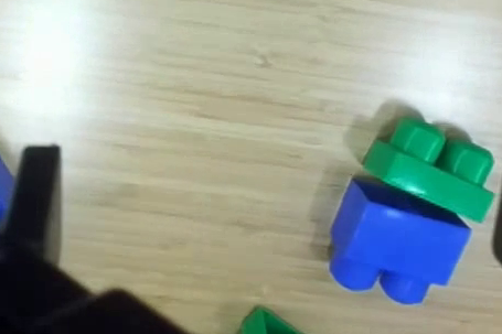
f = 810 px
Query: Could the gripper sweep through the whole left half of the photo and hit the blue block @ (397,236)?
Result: no
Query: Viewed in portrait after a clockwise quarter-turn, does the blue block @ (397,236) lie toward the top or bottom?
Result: bottom
